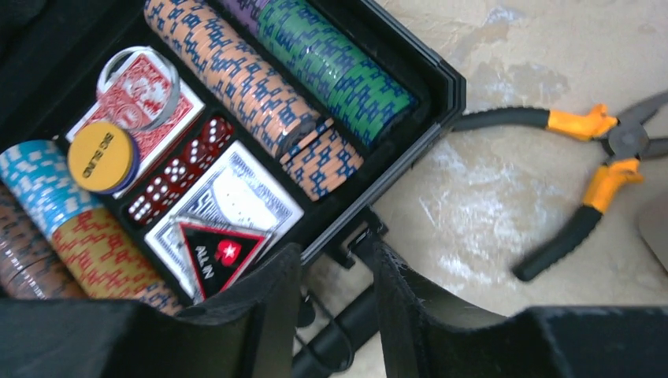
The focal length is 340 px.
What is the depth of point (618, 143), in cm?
19.9
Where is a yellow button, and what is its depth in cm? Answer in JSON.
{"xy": [101, 153], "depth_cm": 23.1}
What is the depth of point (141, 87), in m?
0.233
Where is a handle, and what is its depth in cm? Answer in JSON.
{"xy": [617, 173], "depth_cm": 19.5}
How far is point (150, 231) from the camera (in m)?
0.227
